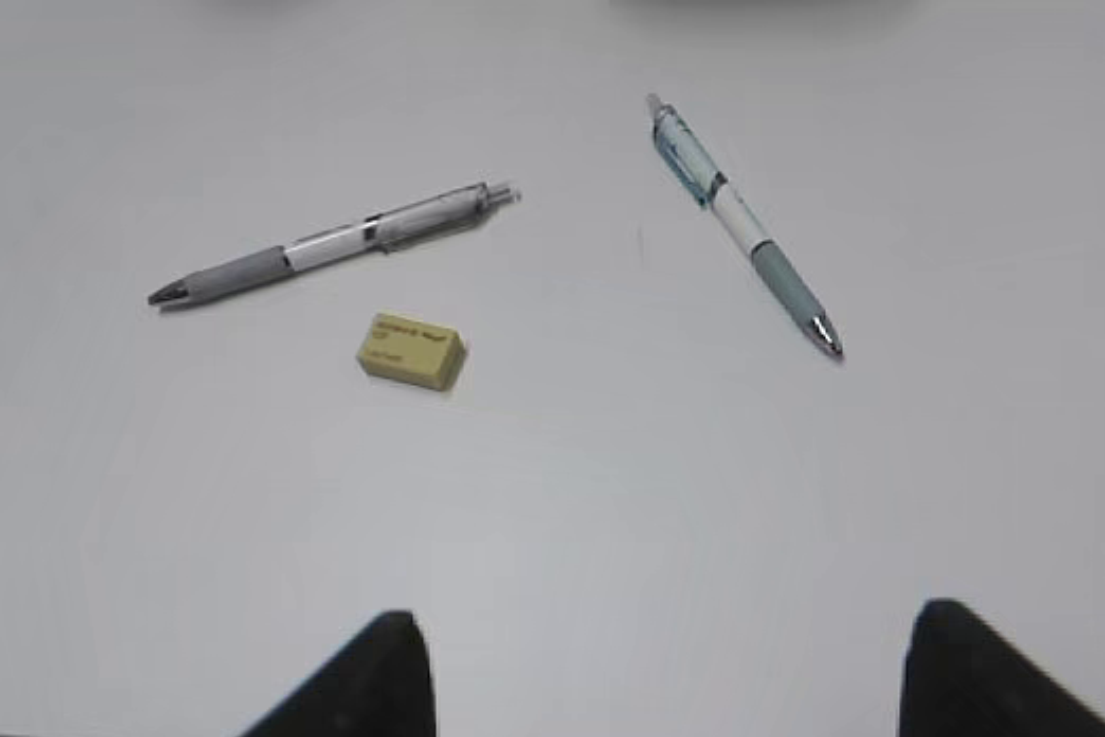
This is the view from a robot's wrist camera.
the move from the eraser at 413,350 to the grey pen at 337,240 in camera left/right, up/down, forward/back?
a: 4 cm left, then 5 cm up, then 3 cm forward b: 4 cm right, then 5 cm up, then 3 cm forward c: 4 cm right, then 5 cm down, then 3 cm forward d: 4 cm left, then 5 cm down, then 3 cm forward
a: 4 cm left, then 5 cm up, then 3 cm forward
Is the eraser narrow enough to fit in the gripper, which opens to 1 cm?
a: No b: Yes
a: No
Versus the grey pen at 337,240, is the blue-tinted pen at 746,223 further right or further left in the image?
a: right b: left
a: right
If someone slid the blue-tinted pen at 746,223 over to the eraser, would it travel up or down in the frame?
a: up b: down
b: down
